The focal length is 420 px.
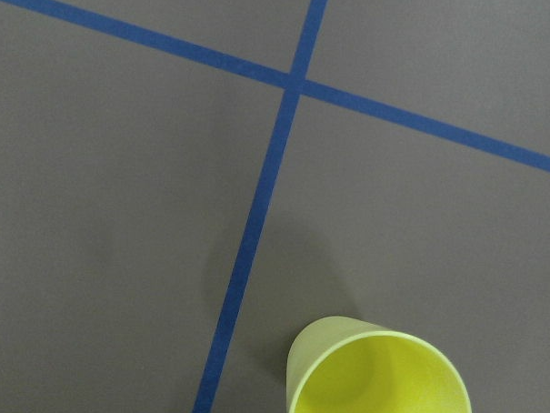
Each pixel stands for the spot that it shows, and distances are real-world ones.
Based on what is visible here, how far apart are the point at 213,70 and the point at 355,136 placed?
9.4 cm

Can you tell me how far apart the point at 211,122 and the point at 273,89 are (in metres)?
0.042

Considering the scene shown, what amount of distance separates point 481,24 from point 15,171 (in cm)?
29.5

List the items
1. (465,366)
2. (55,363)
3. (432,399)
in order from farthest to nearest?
1. (465,366)
2. (55,363)
3. (432,399)

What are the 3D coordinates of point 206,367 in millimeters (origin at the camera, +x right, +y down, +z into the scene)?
(-39, 92, 241)

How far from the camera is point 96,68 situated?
246 millimetres

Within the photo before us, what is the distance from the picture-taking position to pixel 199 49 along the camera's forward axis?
25.2 cm

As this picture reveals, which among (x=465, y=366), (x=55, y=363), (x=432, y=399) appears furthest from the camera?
(x=465, y=366)

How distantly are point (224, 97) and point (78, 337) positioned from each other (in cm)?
15.9

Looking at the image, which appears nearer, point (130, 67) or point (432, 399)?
point (432, 399)

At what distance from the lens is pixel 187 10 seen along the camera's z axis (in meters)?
0.253

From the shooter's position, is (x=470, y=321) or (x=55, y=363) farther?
(x=470, y=321)

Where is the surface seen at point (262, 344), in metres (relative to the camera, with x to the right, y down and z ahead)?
(-0.007, 0.080, 0.245)

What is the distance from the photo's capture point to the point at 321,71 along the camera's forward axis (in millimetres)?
258

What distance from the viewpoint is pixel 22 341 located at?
0.233 meters

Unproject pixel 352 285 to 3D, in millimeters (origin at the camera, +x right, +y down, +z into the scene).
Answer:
(46, 47, 252)

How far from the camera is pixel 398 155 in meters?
0.259

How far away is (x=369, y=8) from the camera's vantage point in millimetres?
264

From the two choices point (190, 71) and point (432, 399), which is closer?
point (432, 399)

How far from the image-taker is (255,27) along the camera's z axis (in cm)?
25.7

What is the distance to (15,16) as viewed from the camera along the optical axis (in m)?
0.244

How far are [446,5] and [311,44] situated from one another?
92mm

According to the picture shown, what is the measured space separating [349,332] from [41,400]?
0.175 m
